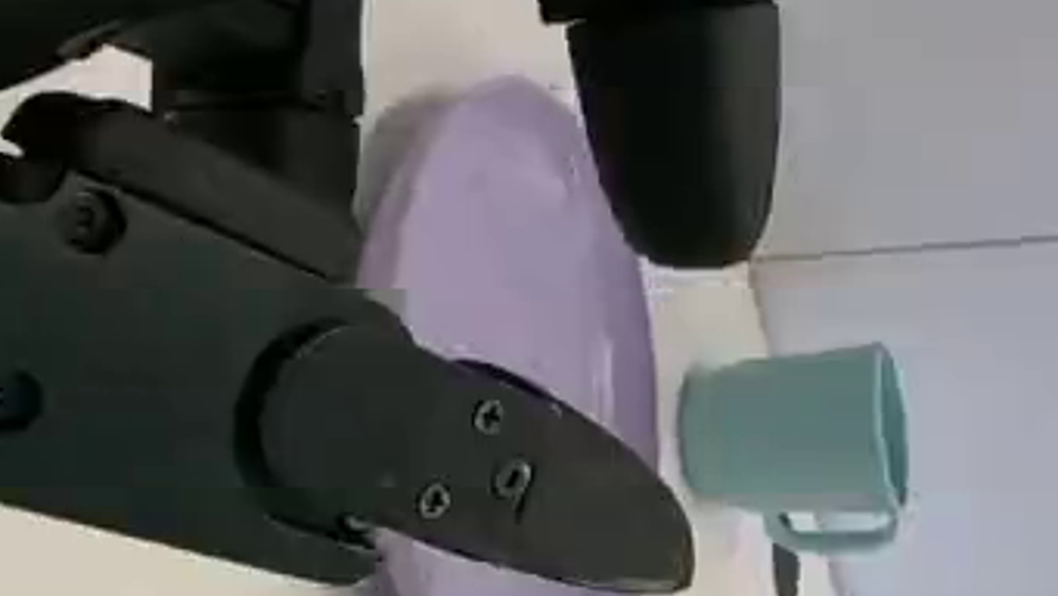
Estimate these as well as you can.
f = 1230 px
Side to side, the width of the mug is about 11.5 cm.
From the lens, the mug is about 57.9 cm away.
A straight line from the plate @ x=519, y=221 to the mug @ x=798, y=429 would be 20.3 cm long.
